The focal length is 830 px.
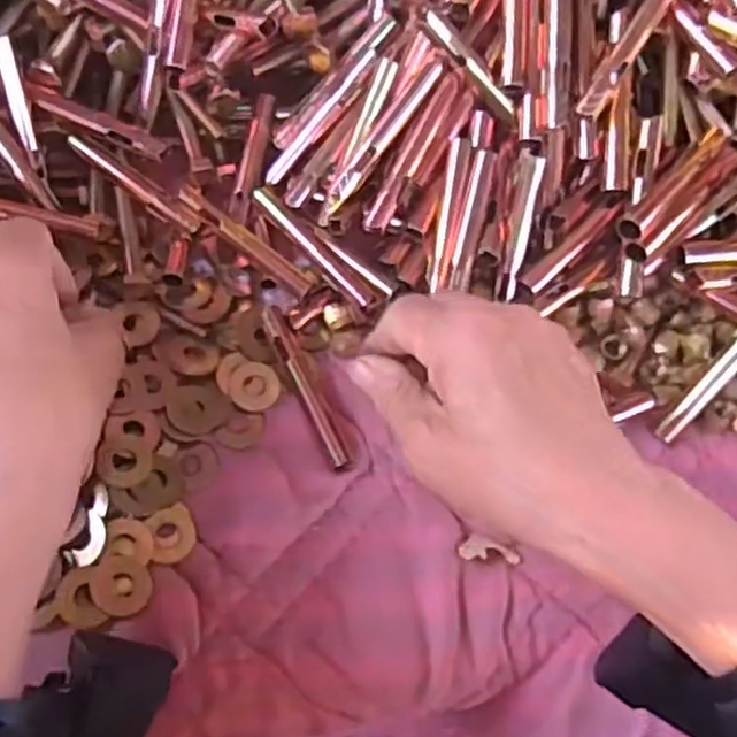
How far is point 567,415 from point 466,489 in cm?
4.3

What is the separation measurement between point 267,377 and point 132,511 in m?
0.089

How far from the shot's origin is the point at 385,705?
35.0cm

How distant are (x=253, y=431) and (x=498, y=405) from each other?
0.445ft

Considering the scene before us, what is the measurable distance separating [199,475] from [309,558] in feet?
0.203

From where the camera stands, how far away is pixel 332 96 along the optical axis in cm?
42.1

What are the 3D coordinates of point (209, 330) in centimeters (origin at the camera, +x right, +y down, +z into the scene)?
(-7.7, -1.8, 39.7)

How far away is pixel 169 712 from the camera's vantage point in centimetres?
32.6

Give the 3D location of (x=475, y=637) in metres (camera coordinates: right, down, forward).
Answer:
(0.045, 0.115, 0.354)

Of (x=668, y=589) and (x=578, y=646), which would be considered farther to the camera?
(x=578, y=646)

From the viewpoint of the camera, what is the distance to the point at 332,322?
40.5 centimetres

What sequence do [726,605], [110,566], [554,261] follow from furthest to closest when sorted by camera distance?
[554,261] > [110,566] > [726,605]

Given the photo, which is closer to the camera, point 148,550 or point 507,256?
point 148,550

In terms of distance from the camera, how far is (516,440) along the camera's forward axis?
0.286 meters

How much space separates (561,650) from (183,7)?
33.8cm

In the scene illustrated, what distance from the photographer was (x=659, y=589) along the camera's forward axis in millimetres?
268

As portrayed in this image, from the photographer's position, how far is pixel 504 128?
0.408m

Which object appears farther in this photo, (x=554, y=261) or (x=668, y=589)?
(x=554, y=261)

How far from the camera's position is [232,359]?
393mm

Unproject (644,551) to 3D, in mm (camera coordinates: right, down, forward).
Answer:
(88, 59, 271)

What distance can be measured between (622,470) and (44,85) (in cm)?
32.1

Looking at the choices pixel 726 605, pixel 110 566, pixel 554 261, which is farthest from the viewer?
pixel 554 261

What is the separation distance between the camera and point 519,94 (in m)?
0.393
